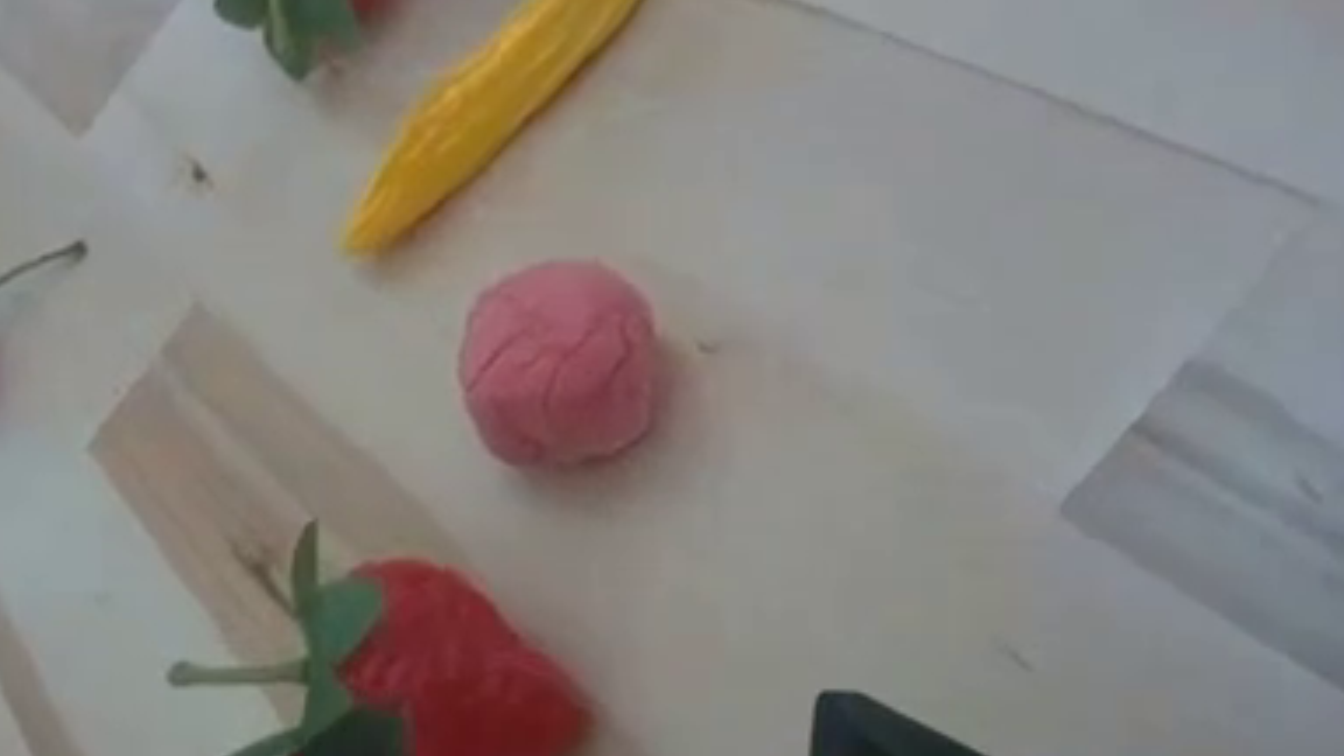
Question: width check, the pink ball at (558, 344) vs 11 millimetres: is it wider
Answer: Yep

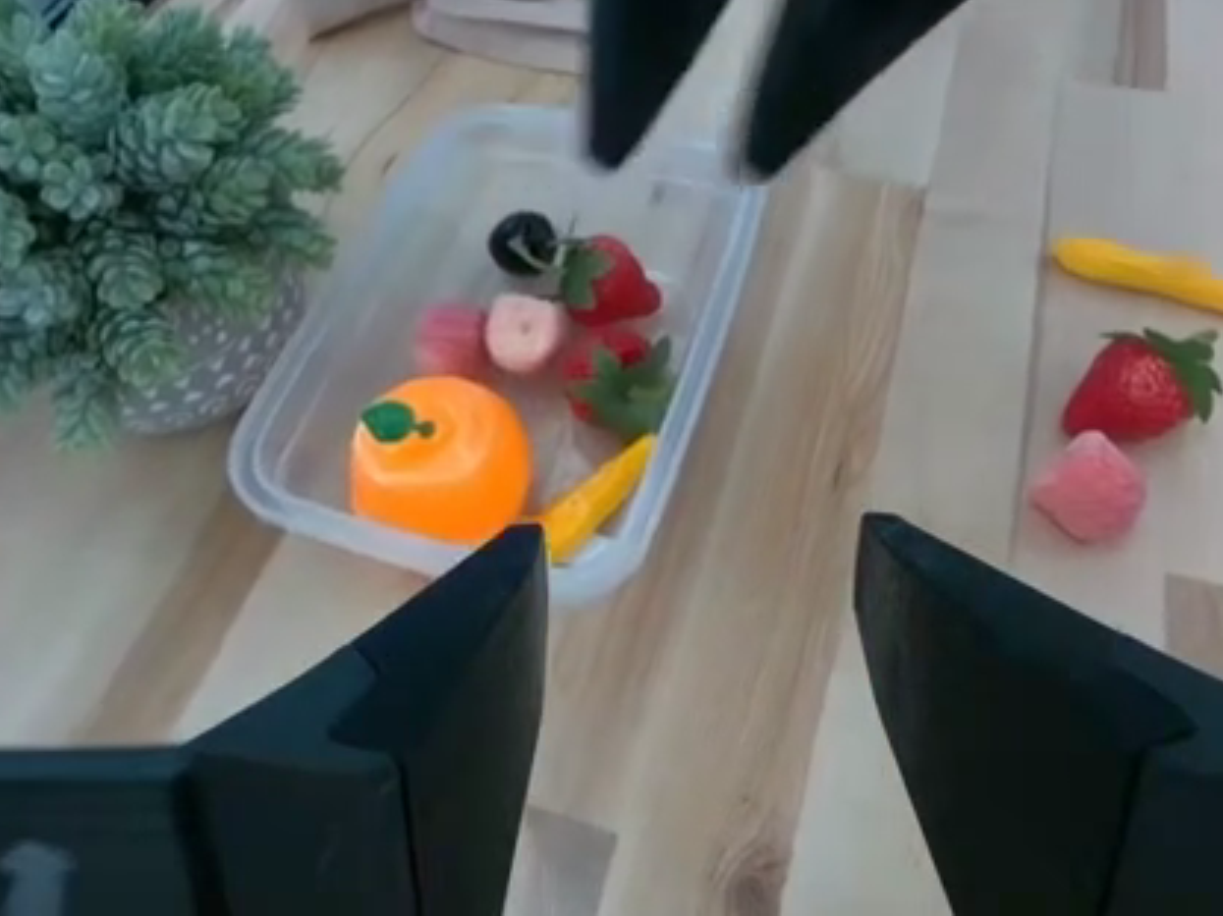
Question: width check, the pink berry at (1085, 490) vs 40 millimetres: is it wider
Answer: Nope

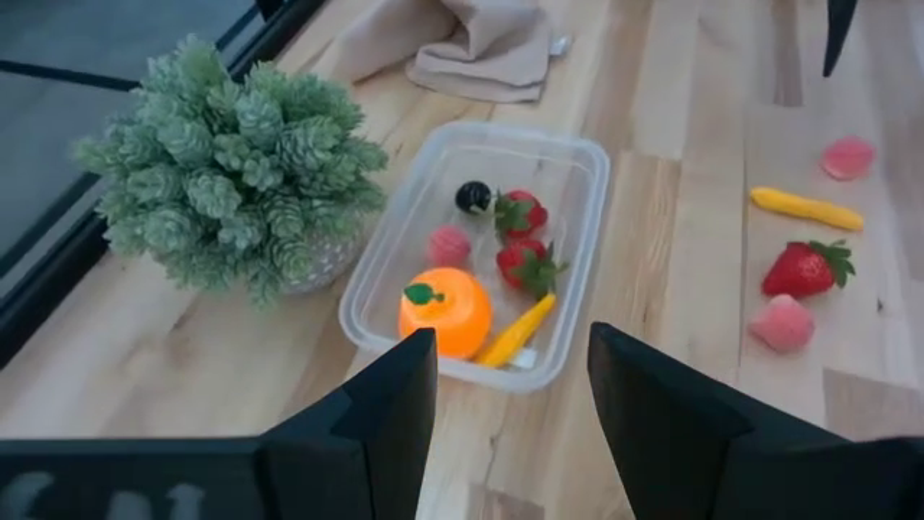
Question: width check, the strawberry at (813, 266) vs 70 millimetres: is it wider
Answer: Nope

